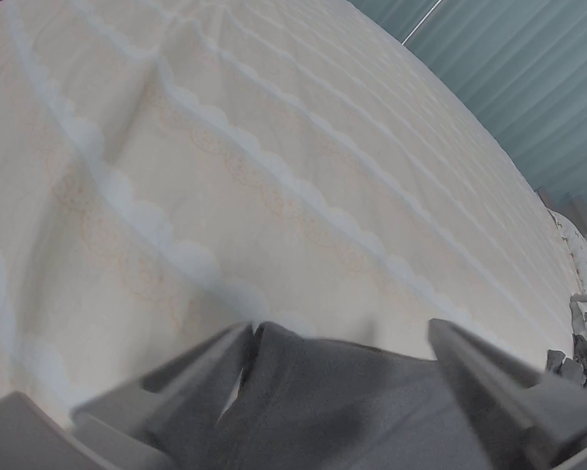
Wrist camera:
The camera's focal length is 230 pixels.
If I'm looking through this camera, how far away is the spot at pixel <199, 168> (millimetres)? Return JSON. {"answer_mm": 127}
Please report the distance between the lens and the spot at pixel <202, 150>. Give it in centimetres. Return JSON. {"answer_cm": 13.2}
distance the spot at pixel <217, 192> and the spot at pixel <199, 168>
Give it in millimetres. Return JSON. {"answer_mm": 18}
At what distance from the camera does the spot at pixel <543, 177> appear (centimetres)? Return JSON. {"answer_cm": 93.9}
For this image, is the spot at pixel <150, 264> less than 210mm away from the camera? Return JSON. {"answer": true}
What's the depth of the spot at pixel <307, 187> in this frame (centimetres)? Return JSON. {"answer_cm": 15.3}
